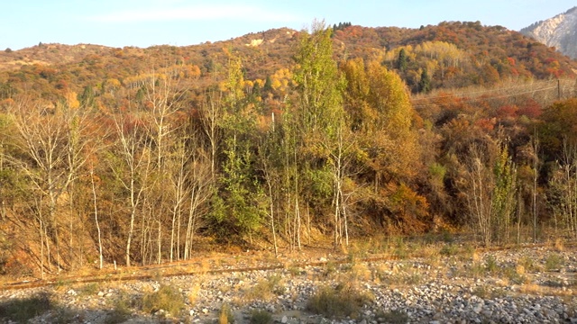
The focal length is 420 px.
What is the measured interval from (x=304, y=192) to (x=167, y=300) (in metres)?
12.3

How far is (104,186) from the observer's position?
69.6 feet

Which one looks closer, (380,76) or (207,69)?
(380,76)

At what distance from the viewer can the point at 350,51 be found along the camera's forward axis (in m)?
77.4

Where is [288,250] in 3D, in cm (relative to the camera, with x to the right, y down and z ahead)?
(2, 434, 2055)

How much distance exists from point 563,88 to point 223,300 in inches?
1643

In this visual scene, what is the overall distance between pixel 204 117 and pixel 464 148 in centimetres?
1780

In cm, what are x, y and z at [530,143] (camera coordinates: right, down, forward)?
(1466, -112, 2548)

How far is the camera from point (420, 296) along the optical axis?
1080 centimetres

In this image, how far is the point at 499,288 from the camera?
11.1m

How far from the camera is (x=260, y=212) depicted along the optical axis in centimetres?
2067

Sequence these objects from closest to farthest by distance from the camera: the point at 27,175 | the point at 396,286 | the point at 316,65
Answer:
1. the point at 396,286
2. the point at 27,175
3. the point at 316,65

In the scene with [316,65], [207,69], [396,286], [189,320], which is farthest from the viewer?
[207,69]

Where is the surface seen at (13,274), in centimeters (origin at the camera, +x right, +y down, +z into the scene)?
(-1104, 451, 1692)

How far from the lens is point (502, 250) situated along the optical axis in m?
16.1

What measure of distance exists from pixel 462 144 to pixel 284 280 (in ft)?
68.8

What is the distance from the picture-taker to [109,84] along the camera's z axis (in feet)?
161

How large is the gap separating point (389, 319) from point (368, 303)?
3.24 ft

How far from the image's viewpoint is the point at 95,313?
10.7 meters

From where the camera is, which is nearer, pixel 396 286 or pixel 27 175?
pixel 396 286

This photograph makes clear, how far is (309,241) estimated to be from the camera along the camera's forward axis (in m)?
23.0

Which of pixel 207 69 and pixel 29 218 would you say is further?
pixel 207 69

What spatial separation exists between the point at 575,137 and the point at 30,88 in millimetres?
45801
